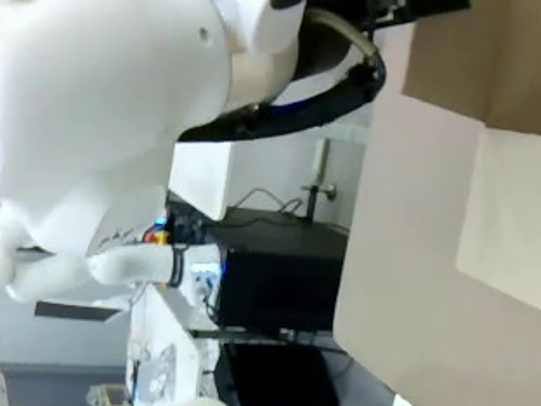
Depth-wise, the surface at (160, 304) exceeds the surface at (238, 250) by 14 in.
Depth-wise, the surface at (240, 342) exceeds the surface at (462, 167) by 74 in.
Depth-wise, the surface at (411, 183) exceeds the surface at (92, 214) by 18 in.
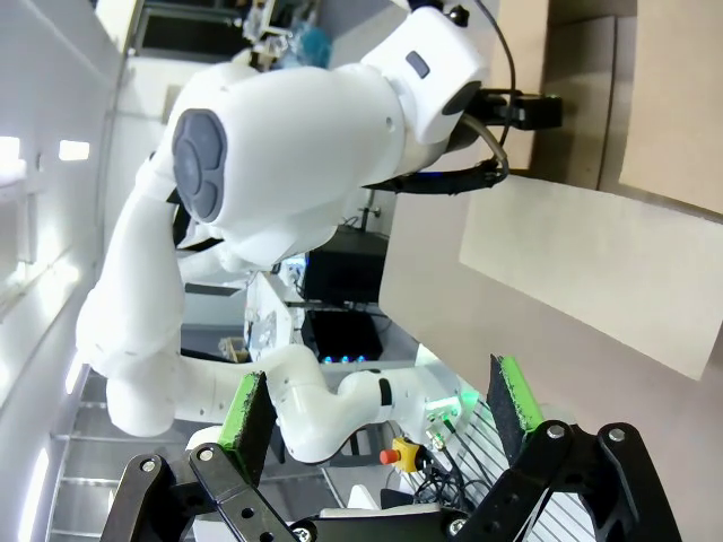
Depth-wise, the surface at (338, 41) exceeds the surface at (412, 431) by 104 in.
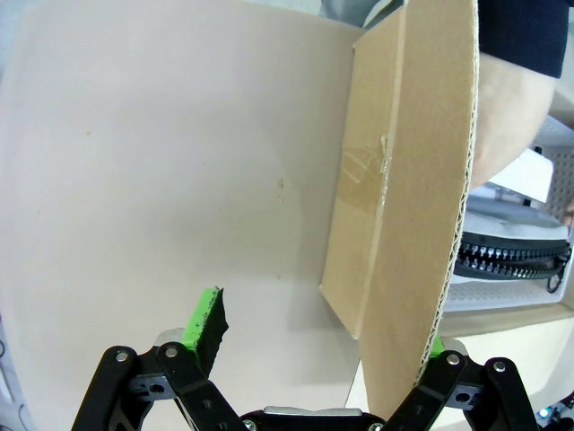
Depth-wise, the surface at (292, 314) exceeds the surface at (387, 144) by 5 in.
